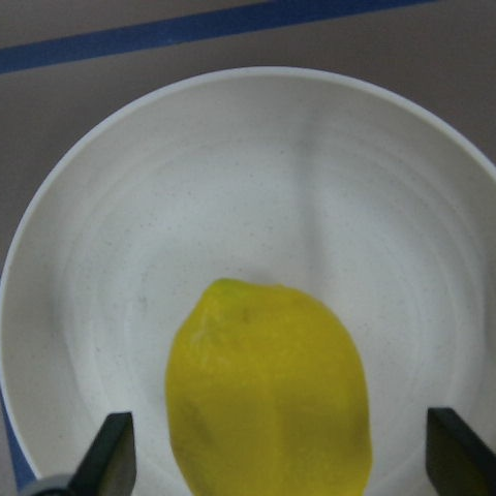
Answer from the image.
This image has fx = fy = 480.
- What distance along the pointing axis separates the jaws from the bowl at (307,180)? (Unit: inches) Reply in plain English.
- Something like 1.2 inches.
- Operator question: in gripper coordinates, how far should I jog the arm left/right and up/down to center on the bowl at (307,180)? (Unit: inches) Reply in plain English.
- It's 0.5 inches right and 3.2 inches up in the gripper's frame.
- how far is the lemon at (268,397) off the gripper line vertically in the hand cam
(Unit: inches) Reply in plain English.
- Roughly 0.7 inches up.
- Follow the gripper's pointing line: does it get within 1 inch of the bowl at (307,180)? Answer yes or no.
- no
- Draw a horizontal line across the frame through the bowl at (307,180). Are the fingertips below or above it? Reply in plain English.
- In the frame, the fingertips are below the bowl at (307,180).
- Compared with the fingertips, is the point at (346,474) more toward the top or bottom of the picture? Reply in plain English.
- The point at (346,474) is nearer the bottom of the picture than the fingertips.
